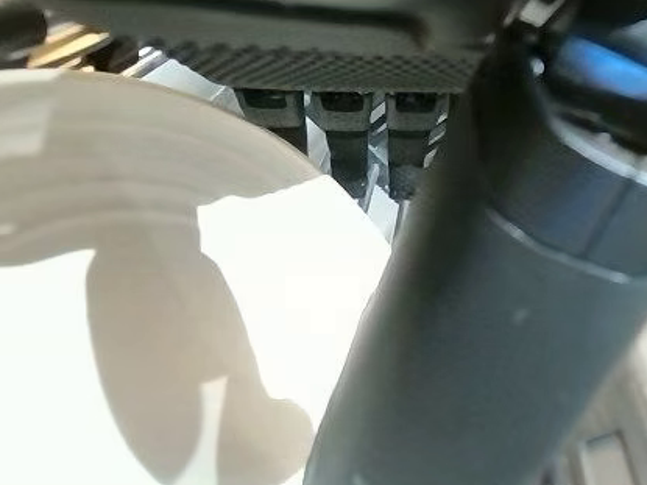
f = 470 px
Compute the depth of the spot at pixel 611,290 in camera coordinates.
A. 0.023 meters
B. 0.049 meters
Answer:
B
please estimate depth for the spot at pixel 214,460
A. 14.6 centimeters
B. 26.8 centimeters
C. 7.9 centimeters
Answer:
A
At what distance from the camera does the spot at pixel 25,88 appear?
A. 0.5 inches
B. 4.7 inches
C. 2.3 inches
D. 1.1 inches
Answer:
B
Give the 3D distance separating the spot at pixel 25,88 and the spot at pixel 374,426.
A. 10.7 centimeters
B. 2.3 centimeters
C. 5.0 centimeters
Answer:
A
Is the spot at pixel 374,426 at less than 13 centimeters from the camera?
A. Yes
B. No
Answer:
A
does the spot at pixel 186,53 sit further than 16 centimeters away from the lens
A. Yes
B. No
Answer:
B
